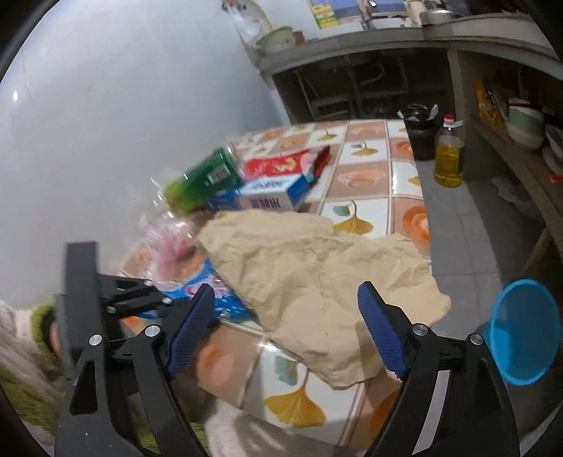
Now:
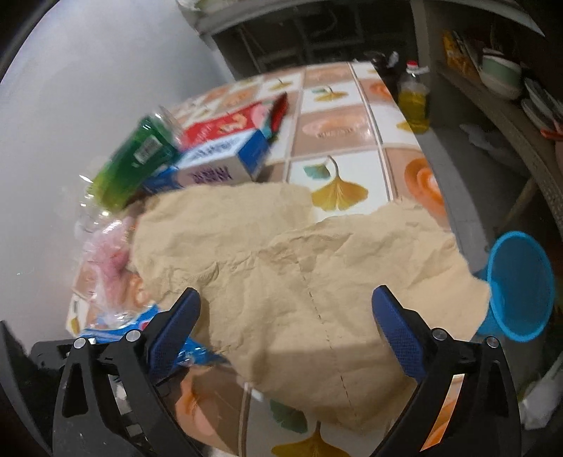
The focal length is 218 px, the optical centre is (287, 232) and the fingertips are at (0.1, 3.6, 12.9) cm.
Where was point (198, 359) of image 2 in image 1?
[232, 315]
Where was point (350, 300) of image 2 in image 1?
[345, 285]
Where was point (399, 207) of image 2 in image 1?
[392, 238]
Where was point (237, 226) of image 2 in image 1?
[279, 234]
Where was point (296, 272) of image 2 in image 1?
[313, 260]
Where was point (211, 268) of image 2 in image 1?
[253, 248]
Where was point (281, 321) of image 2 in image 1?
[296, 292]
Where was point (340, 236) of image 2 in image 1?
[347, 243]
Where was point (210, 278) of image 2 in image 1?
[252, 255]
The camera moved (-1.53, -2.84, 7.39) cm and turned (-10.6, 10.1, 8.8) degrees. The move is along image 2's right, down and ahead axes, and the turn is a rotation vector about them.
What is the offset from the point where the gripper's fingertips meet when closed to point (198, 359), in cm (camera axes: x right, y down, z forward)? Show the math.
Match in image 1: (232, 315)
Lens distortion: too large to triangulate
Depth by eye ≈ 11.9 cm
Right of the camera ≈ -6.0 cm
Down from the camera ≈ 8.5 cm
Offset = (right, down, depth) - fingertips = (-6.0, 8.5, 11.9) - (0.1, 3.6, 12.9) = (-6.1, 4.9, -1.0) cm
If I closed now, would that point be between the fingertips? no
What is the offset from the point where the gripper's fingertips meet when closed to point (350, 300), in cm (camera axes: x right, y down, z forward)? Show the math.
Match in image 1: (345, 285)
Lens distortion: small
Corrected for the turn = (345, 285) rotated by (10.6, -10.1, -8.8) degrees = (308, 237)
Disparity in y = 237 - 300 = -63 px
Pixels from centre = 237 - 232 = 5 px
Depth = (focal length * move down - pixels from centre * move ahead) / disparity = (218 * (-2.84) - 5 * 7.39) / (-63) = (-619.12 - 36.95) / (-63) = -656.07 / (-63) = 10.4 cm
Right of the camera ≈ 3.2 cm
Down from the camera ≈ 3.4 cm
Offset = (right, down, depth) - fingertips = (3.2, 3.4, 10.4) - (0.1, 3.6, 12.9) = (3.1, -0.2, -2.5) cm
If I closed now, would that point be between the fingertips? maybe
